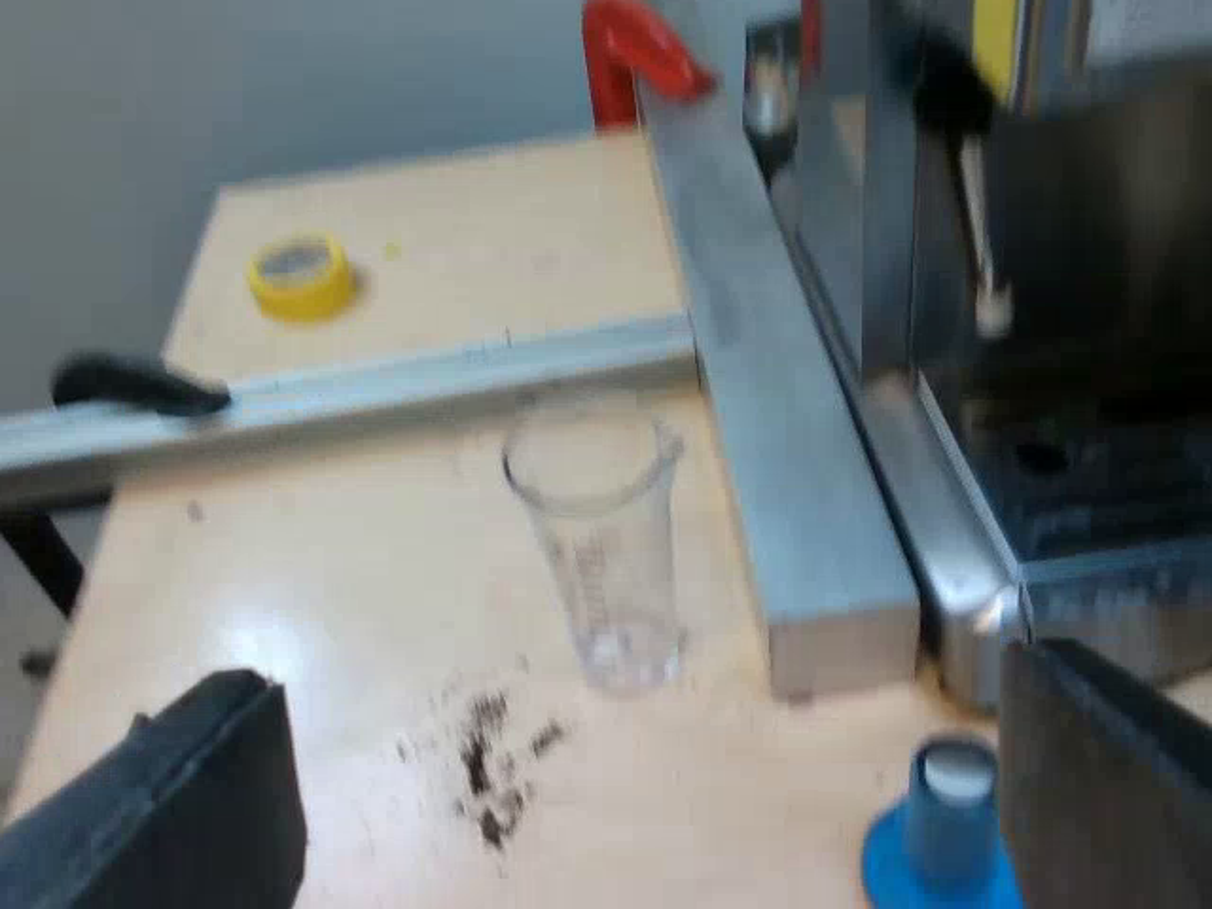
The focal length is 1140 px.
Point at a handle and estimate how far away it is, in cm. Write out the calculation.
Pixel: (89, 377)
Opposite edges: (139, 407), (144, 360)
Size in the image = √((144 - 139)² + (407 - 360)²) = 47 px
Real size ≈ 2.3 cm
Distance from the camera = focal length · real size / size in the image = 1140 · 2.3 / 47 = 55.8 cm
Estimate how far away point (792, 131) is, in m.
0.614
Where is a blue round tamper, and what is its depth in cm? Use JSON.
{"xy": [932, 853], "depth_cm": 32.3}
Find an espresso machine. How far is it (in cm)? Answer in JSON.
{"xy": [995, 226], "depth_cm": 40.8}
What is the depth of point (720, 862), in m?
0.374
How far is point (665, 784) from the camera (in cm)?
39.6
